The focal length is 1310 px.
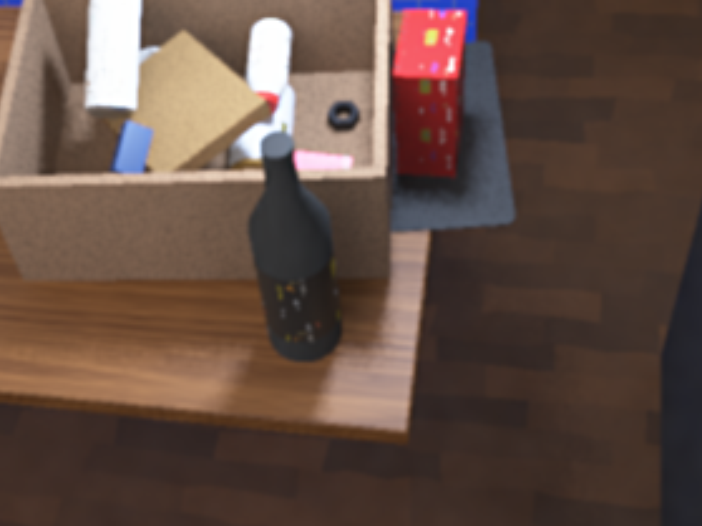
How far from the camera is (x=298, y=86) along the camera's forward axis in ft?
5.087

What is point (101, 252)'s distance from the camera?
136.9 cm

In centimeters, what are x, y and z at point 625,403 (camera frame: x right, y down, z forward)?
(42.0, 22.1, 215.1)

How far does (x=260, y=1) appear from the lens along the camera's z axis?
146.5 centimetres

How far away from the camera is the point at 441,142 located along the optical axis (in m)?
1.418

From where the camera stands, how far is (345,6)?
4.828ft

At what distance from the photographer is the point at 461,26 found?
4.506 feet

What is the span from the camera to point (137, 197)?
4.227ft

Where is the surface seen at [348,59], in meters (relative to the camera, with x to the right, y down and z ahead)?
(-0.005, -0.235, 1.540)

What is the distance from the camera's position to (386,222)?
1.314 meters

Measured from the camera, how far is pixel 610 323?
223.6 centimetres

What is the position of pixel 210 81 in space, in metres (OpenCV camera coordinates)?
(-0.149, -0.192, 1.390)
